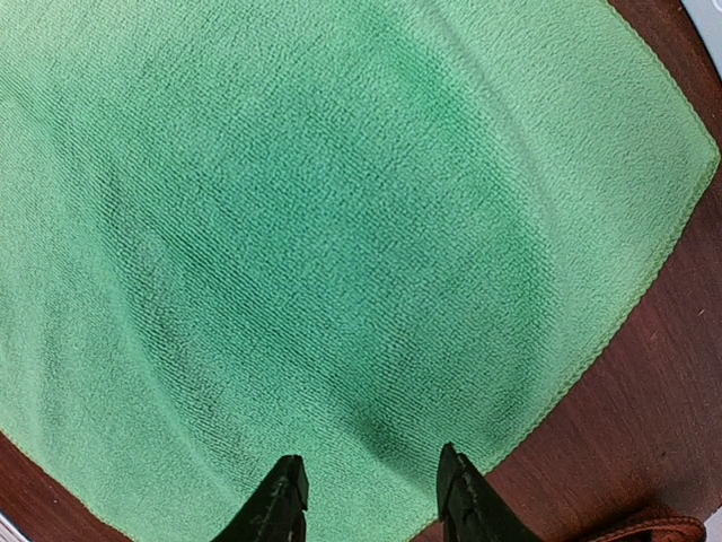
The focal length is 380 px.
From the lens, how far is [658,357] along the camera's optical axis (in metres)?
0.117

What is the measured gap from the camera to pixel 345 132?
0.099m

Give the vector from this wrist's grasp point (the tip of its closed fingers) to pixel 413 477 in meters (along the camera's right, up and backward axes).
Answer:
(0.015, -0.021, -0.032)

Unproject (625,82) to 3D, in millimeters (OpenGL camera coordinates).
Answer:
(85, 61, -96)

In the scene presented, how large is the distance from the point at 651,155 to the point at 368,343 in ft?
0.375

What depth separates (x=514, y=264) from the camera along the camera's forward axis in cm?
10.8

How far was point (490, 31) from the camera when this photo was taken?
0.306 feet

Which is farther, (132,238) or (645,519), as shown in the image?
(645,519)

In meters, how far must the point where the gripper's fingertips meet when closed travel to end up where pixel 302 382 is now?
0.037

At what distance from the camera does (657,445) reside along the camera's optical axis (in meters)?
0.128

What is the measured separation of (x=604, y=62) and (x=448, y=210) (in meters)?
0.074

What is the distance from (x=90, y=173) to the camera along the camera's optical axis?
99 mm

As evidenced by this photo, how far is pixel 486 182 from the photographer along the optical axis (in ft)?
0.337

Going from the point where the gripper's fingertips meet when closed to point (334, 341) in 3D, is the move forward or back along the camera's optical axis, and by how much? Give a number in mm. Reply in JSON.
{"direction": "forward", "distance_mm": 20}

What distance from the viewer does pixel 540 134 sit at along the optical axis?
100mm

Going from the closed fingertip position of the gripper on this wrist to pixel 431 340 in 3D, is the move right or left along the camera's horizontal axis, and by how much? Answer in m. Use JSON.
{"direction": "right", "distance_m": 0.018}

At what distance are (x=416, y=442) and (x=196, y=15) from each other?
0.507 ft

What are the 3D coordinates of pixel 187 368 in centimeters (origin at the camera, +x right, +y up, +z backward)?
(-5.8, -3.2, -11.2)

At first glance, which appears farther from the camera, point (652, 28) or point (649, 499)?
point (649, 499)

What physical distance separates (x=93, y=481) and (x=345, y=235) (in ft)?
0.537

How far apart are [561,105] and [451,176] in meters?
0.043

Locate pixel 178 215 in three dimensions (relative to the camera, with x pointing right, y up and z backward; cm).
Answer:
(-5.5, 1.6, -10.3)

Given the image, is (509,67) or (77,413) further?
(77,413)

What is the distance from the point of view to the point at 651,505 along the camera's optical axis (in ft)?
0.451

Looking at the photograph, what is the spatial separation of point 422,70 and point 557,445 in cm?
13.9
